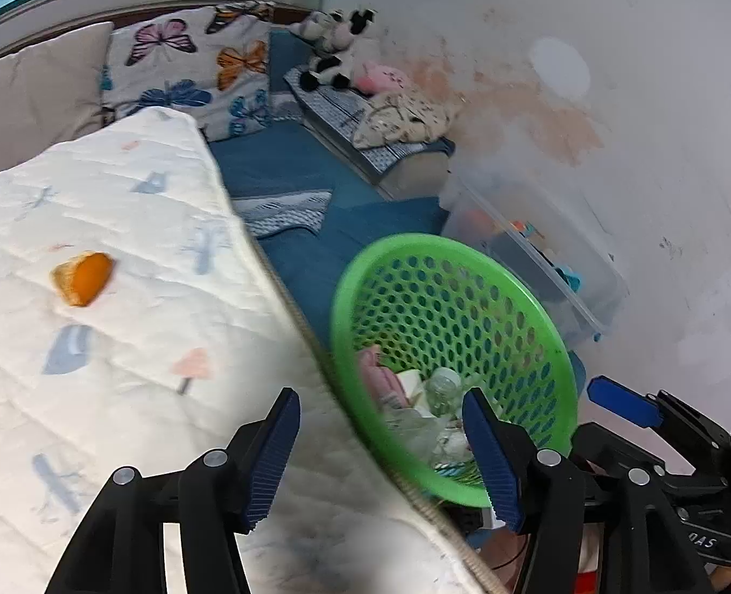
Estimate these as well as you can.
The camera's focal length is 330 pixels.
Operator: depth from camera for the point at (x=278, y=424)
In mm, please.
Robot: The camera is 94 millimetres from the point at (x=278, y=424).
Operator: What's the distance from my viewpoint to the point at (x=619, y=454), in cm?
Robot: Roughly 10.6 centimetres.
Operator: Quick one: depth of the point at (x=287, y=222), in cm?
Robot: Approximately 73.1 centimetres.
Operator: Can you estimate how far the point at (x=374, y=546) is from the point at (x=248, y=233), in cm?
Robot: Somewhere around 25.2 centimetres.
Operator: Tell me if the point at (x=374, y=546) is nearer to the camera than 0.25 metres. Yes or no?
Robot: yes
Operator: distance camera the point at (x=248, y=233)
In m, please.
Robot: The camera is 0.267 metres from the point at (x=248, y=233).
